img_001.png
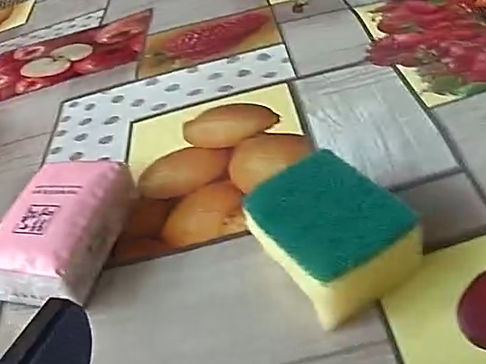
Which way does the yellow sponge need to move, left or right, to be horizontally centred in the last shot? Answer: left
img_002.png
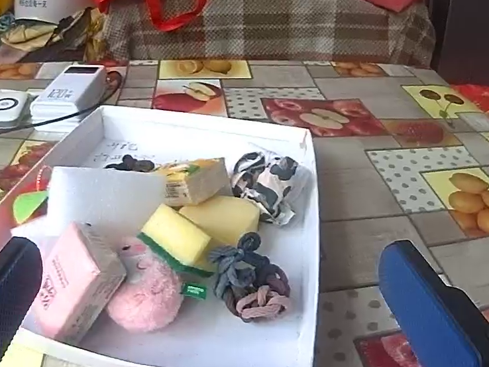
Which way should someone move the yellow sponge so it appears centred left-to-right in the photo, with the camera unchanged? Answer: right
